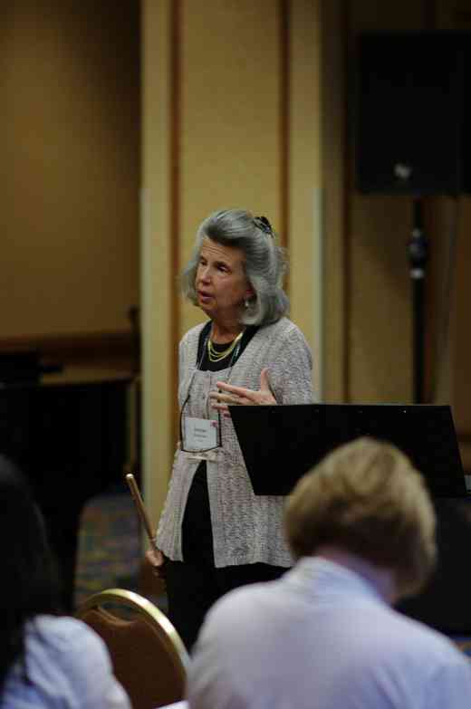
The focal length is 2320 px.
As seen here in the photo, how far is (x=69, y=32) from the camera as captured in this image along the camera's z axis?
15.8m

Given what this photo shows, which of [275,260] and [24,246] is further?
[24,246]

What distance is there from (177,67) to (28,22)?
604 cm

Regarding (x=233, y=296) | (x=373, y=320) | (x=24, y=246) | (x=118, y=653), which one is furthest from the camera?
(x=24, y=246)

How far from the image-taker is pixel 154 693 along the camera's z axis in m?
3.54

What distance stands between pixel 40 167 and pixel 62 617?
43.6 ft

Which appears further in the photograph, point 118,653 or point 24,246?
point 24,246

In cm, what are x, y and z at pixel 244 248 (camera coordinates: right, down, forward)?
(2, -24, 516)

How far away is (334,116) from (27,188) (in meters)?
4.69

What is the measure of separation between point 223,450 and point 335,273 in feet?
22.0

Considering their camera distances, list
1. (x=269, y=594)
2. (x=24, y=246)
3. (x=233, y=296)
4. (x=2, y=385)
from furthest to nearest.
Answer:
(x=24, y=246)
(x=2, y=385)
(x=233, y=296)
(x=269, y=594)

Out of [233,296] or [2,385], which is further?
[2,385]

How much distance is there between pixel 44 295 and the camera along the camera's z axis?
52.8 feet

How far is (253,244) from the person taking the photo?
517 centimetres

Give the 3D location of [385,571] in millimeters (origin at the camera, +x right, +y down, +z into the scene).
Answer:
(153, 222, 2369)

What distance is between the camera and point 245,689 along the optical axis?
2.33 m

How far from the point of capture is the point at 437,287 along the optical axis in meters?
11.9

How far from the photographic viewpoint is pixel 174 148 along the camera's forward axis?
982 cm

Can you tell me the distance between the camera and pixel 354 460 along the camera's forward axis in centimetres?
239

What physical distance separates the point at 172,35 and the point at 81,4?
6.36 m

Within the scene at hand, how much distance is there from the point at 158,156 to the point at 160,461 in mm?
1306

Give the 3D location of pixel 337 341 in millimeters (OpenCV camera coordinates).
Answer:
(515, -64, 11703)

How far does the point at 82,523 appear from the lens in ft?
48.0
